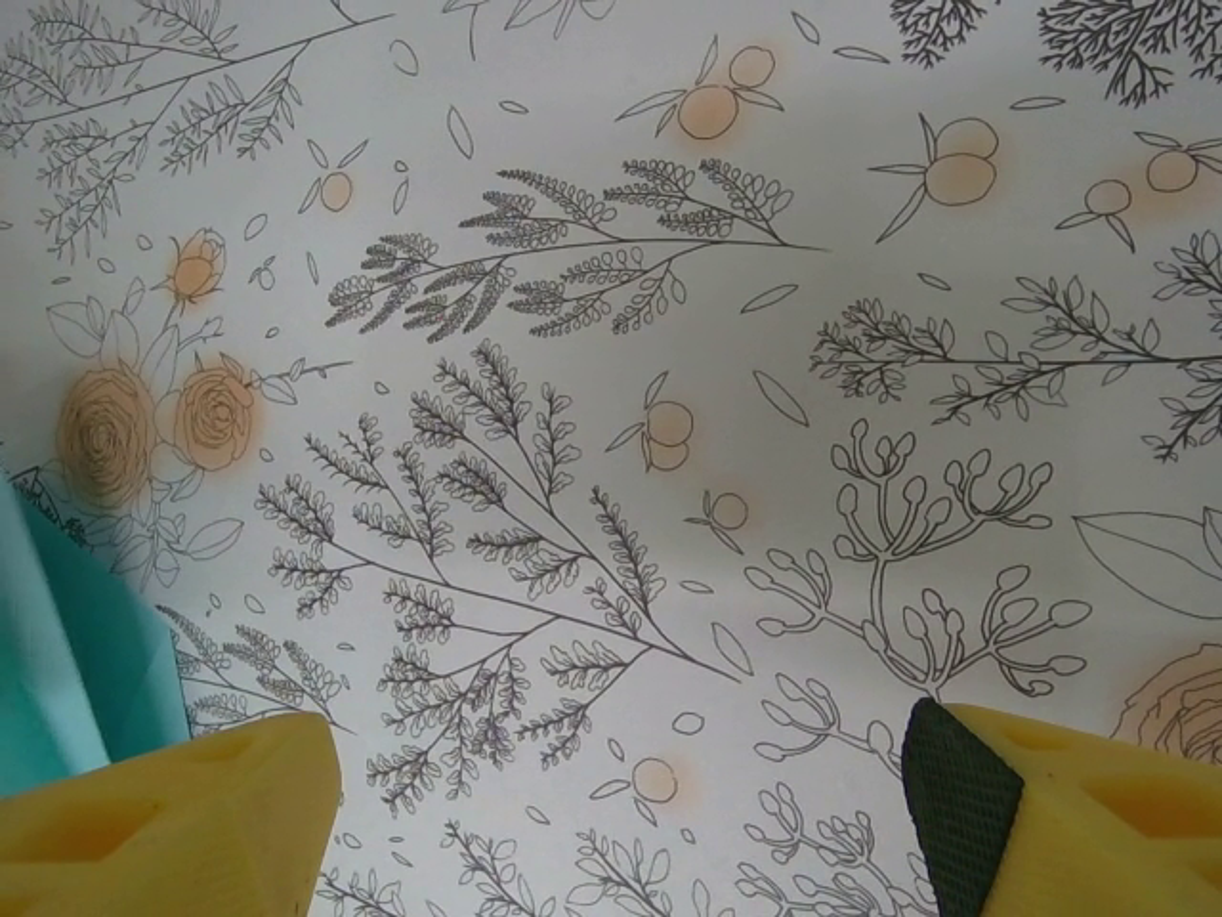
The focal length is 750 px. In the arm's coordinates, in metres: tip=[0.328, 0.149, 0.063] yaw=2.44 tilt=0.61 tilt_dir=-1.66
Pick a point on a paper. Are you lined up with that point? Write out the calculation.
Paper: at (592, 400)
Going straight down, the gripper lands at: (723, 658)
Error right in the image ≈ -0.026 m
Error up in the image ≈ 0.049 m
Image right, in the arm's axes = (cos(yaw), sin(yaw)) = (cos(2.44), sin(2.44)) = (-0.764, 0.645)
Image up, in the arm's axes = (-sin(yaw), cos(yaw)) = (-0.645, -0.764)
Move = error right × image right + error up × image up = -0.026 × (-0.764, 0.645) + 0.049 × (-0.645, -0.764) = (-0.012, -0.054) m
Goal = tip + move = (0.328, 0.149) + (-0.012, -0.054) = (0.316, 0.095) m
Distance to move = √((-0.012)² + (-0.054)²) = 0.055 m
Lined up (within 0.02 m)? 0.055 ≥ 0.02, so no
